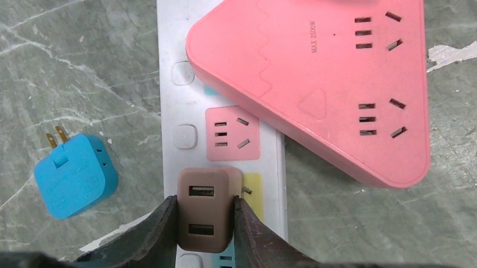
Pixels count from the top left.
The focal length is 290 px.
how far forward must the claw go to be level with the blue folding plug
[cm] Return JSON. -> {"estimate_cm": 5.4}
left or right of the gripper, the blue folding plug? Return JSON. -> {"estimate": "left"}
